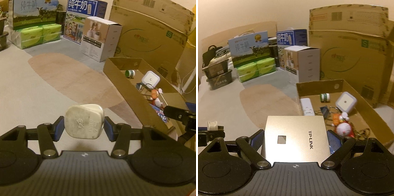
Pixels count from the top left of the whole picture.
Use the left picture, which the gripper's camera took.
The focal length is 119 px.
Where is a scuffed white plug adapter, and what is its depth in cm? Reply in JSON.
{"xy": [84, 122], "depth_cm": 13.3}
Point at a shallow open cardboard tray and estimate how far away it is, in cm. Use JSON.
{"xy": [121, 82], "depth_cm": 37.6}
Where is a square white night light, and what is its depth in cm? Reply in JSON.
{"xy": [150, 80], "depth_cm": 42.7}
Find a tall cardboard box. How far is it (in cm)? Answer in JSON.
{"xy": [150, 28], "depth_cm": 42.1}
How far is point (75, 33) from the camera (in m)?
0.649
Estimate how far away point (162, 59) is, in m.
0.448
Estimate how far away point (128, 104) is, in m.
0.356
